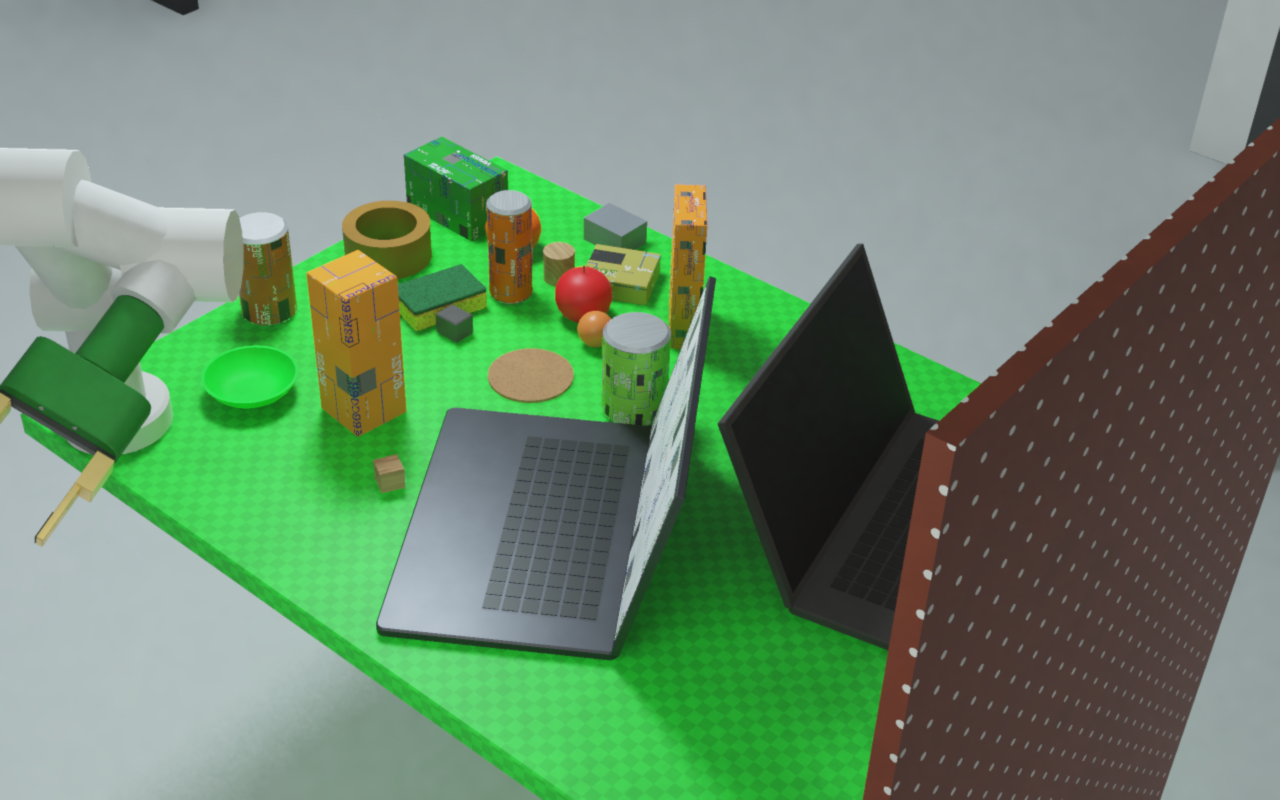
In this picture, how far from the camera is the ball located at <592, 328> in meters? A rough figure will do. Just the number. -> 2.0
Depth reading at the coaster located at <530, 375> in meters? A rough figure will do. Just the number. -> 1.9
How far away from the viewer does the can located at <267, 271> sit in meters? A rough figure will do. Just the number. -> 2.0
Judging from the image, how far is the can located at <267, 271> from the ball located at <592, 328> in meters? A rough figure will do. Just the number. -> 0.4
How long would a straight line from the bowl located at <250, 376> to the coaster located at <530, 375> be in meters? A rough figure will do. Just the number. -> 0.3
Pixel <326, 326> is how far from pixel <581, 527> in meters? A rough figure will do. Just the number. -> 0.3
